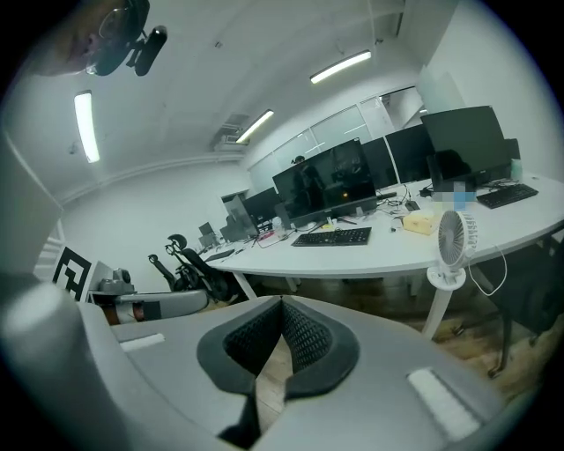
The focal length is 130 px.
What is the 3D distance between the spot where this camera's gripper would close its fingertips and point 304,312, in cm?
3.7

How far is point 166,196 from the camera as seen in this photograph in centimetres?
251.7

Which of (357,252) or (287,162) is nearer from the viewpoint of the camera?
(357,252)

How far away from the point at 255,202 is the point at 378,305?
1.723 m

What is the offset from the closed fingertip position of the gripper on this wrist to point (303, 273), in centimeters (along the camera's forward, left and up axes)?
(43.8, -9.9, -13.9)

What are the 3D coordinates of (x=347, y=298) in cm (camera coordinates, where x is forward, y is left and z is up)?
(112.5, -63.6, -67.7)

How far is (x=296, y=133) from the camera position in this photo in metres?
2.936

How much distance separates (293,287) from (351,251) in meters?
1.177

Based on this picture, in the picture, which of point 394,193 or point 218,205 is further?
point 218,205

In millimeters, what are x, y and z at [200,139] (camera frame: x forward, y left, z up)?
(2847, 2184, 2385)

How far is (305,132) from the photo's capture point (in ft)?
9.278

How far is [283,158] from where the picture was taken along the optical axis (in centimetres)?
342.2

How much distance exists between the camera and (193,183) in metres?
3.045

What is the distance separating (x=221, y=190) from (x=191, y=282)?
2.671 metres

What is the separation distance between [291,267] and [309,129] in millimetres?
3395

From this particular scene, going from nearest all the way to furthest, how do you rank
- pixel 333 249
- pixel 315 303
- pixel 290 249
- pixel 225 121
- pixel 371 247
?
1. pixel 315 303
2. pixel 371 247
3. pixel 333 249
4. pixel 290 249
5. pixel 225 121

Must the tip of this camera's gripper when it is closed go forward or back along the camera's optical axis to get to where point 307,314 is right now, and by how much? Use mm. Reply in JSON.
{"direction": "back", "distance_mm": 34}

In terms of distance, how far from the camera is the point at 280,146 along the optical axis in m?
3.303

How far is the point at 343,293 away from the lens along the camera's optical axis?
1.196 meters

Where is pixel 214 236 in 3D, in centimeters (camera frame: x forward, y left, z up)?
(218.3, 118.1, -14.3)

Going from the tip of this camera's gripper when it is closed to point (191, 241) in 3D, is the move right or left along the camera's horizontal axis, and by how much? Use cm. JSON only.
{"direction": "left", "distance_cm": 215.1}

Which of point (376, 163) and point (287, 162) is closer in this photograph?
point (376, 163)

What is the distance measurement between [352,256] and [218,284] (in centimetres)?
137.8

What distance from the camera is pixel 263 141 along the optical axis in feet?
11.395

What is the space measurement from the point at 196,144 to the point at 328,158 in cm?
392.7

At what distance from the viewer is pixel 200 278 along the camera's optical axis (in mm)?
1803

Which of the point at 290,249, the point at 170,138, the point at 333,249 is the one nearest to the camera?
the point at 333,249
